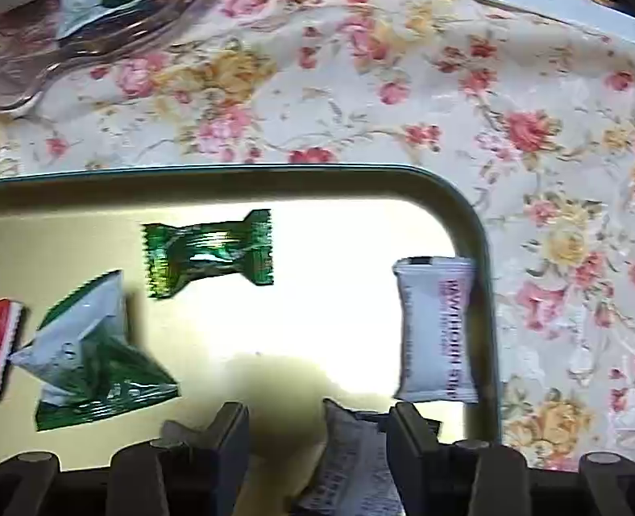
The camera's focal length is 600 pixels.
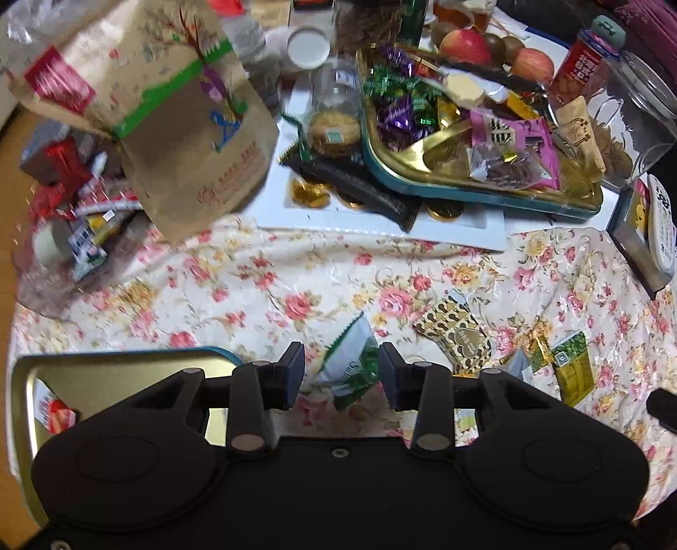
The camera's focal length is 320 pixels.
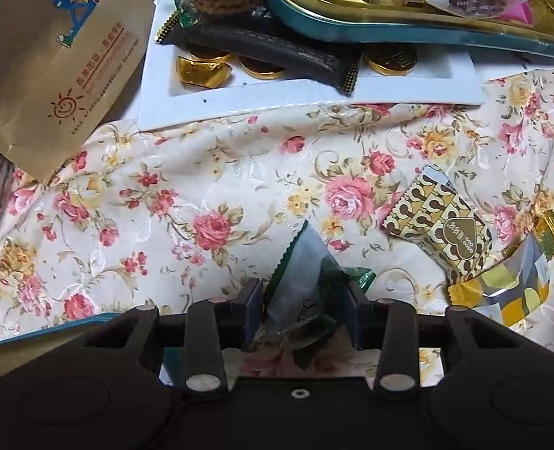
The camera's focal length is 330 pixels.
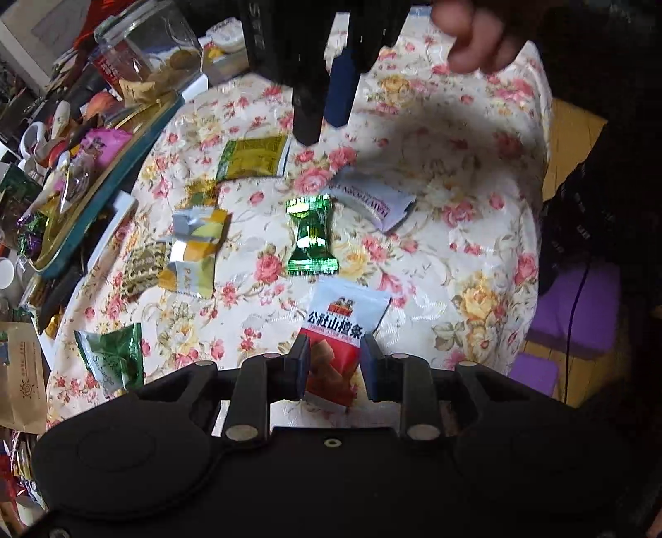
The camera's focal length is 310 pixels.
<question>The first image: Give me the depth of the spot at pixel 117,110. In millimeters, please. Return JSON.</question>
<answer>{"answer_mm": 269}</answer>
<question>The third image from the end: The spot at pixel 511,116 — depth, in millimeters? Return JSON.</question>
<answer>{"answer_mm": 266}</answer>
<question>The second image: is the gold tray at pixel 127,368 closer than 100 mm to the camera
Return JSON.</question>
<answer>{"answer": false}</answer>
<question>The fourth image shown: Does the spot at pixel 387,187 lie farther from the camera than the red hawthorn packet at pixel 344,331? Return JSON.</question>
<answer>{"answer": true}</answer>
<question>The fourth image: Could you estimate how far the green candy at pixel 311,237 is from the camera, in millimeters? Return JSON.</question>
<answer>{"answer_mm": 206}</answer>
